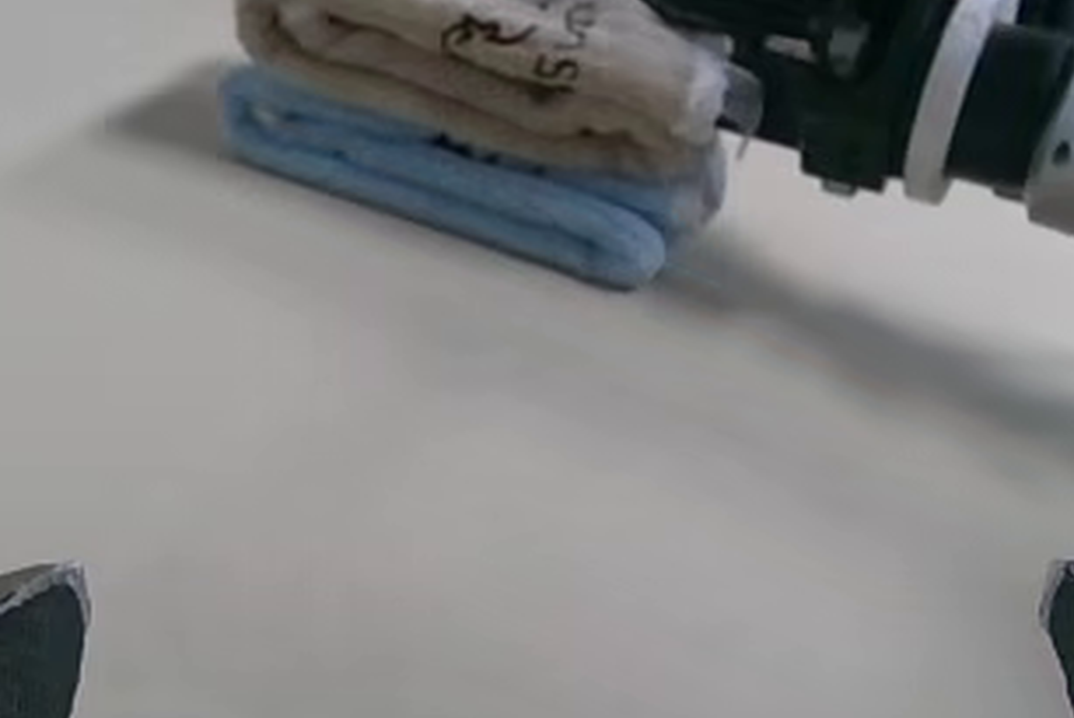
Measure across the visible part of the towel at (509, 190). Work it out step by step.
True size ~ 15.4 cm
Edge pixels: (234, 144), (703, 223)
Size in pixels = sqrt((703 - 234)**2 + (223 - 144)**2) = 476 px
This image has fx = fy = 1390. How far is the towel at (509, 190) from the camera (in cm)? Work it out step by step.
Distance from the camera = focal length * true size / size in pixels = 1390 * 15.4 / 476 = 45.0 cm
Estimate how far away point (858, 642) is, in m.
0.277
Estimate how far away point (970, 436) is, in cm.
37.9
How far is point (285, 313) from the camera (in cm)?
35.8
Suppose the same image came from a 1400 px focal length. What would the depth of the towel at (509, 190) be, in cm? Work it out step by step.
Distance from the camera = focal length * true size / size in pixels = 1400 * 15.4 / 476 = 45.3 cm
